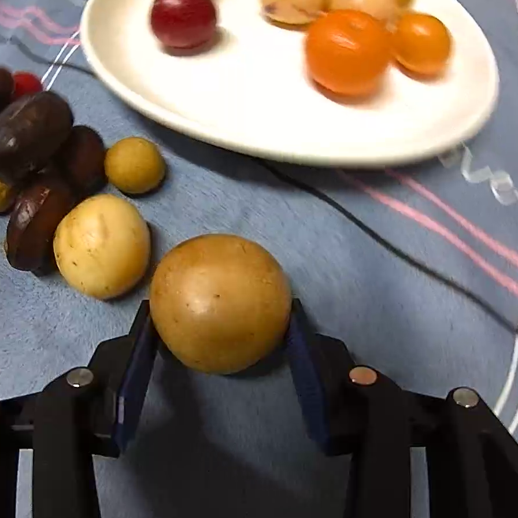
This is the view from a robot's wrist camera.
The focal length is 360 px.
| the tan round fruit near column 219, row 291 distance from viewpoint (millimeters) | 98 |
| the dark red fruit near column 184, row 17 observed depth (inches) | 6.5 |
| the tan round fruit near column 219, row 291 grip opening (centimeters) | 4.2 |
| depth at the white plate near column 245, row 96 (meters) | 0.173 |
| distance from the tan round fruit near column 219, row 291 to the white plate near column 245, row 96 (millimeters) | 112 |
